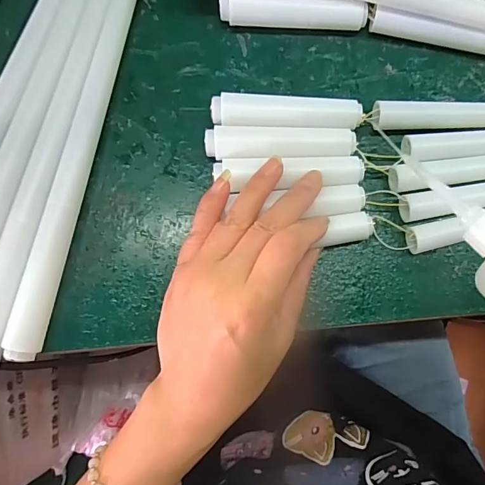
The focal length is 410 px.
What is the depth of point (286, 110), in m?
0.238
